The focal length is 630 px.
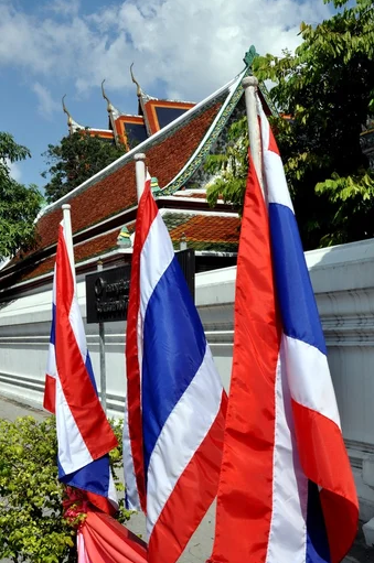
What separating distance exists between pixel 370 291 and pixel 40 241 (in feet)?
46.0

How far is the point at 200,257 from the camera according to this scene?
8846 mm

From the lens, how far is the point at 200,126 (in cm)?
1222

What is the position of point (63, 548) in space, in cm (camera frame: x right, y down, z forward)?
(-61, 131, 311)

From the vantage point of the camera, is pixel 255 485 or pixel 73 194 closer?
pixel 255 485

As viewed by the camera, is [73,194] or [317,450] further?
[73,194]

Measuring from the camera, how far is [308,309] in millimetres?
2245

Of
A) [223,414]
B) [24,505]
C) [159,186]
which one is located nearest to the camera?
[223,414]

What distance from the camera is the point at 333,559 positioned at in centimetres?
220

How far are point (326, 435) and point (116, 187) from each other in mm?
12351

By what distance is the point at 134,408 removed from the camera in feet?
9.69

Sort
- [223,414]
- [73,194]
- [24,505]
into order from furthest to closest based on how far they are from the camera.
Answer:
[73,194] > [24,505] > [223,414]

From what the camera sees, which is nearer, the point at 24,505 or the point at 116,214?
the point at 24,505

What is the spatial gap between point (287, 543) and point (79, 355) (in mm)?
1893

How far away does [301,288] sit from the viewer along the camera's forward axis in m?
2.24

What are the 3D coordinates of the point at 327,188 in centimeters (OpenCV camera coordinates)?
(154, -102, 697)

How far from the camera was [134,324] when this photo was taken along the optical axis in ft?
9.82

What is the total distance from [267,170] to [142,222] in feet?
2.60

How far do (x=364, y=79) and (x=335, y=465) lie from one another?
666 centimetres

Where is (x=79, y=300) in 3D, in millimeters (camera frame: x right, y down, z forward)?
(-1552, 271, 9162)

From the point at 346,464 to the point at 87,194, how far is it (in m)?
14.4

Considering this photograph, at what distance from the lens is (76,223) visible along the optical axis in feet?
46.1

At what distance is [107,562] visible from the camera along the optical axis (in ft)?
10.1
